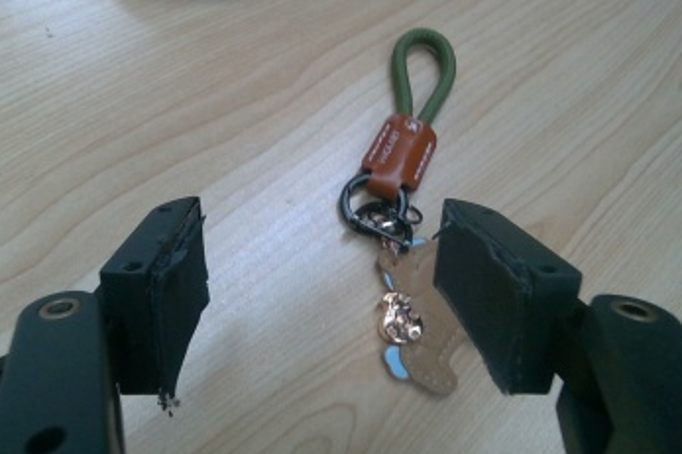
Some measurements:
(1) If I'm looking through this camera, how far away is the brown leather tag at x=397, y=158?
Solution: 17.9 centimeters
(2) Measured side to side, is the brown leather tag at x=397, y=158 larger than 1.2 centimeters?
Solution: yes
